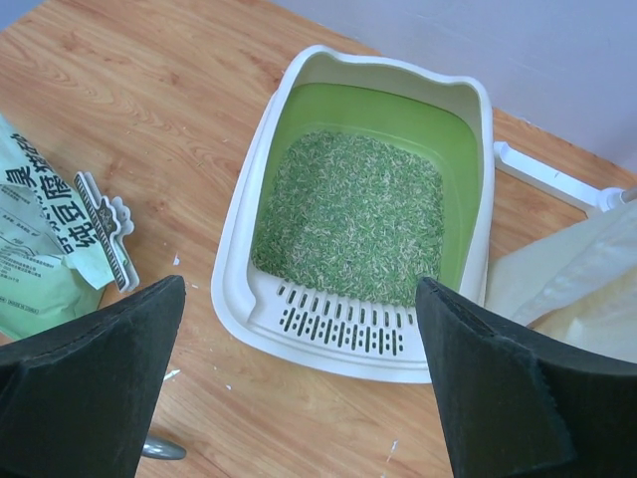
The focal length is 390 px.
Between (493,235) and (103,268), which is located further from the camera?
(493,235)

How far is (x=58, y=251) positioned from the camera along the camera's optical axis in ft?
1.314

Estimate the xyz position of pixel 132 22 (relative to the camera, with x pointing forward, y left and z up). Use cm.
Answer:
(64.7, 30.9, 36.1)

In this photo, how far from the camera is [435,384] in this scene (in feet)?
0.418

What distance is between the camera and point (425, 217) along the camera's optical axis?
1.712 ft

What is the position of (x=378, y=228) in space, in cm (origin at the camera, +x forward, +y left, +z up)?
(50.8, -8.3, 1.0)

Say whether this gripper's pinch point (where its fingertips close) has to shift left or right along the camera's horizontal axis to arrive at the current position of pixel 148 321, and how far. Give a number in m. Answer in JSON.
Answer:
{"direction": "left", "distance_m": 0.045}

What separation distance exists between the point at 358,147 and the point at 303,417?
1.184ft

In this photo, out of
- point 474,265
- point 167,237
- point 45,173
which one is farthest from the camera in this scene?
point 167,237

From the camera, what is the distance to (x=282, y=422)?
1.372 feet

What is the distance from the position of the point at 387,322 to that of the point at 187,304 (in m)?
0.238

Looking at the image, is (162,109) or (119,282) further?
(162,109)

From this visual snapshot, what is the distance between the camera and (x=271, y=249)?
19.00 inches

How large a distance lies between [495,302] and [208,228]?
0.348m

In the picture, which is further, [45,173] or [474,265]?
[45,173]

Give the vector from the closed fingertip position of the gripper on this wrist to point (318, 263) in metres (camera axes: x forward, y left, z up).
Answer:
(0.331, -0.011, -0.014)

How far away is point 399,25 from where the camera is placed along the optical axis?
60.1cm

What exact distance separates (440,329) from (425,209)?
42.5cm

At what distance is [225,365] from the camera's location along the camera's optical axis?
1.436ft

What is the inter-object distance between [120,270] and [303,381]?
0.757ft

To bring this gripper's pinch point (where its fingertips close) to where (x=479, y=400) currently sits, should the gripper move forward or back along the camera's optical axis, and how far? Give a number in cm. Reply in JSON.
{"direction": "back", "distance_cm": 5.6}

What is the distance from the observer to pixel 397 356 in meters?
0.365

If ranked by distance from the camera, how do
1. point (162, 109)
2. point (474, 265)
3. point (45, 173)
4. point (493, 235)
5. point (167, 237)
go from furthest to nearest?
point (162, 109), point (493, 235), point (167, 237), point (45, 173), point (474, 265)

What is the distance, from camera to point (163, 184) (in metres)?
0.527

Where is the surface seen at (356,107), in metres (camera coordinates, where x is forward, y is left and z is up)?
(0.525, -0.056, 0.175)

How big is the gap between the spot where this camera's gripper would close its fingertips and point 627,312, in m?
0.254

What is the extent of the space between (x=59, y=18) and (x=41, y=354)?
2.549 ft
